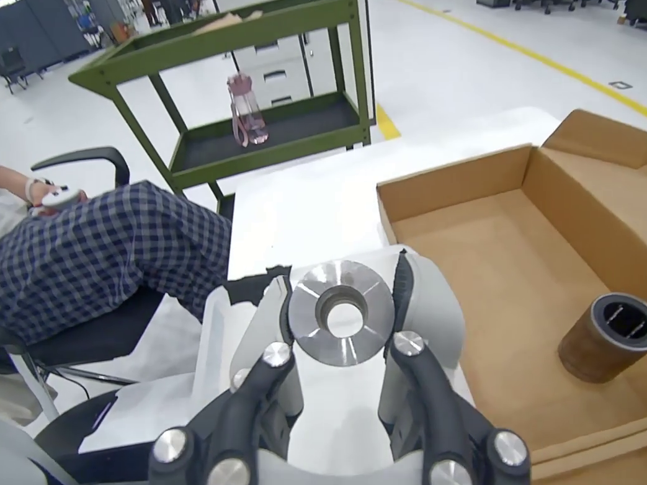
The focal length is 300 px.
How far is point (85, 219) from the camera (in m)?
0.465
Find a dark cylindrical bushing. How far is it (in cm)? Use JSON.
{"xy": [626, 316], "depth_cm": 22.6}
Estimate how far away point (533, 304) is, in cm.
31.0
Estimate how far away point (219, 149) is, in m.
1.059
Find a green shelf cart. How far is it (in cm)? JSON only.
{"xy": [321, 123], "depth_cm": 105.1}
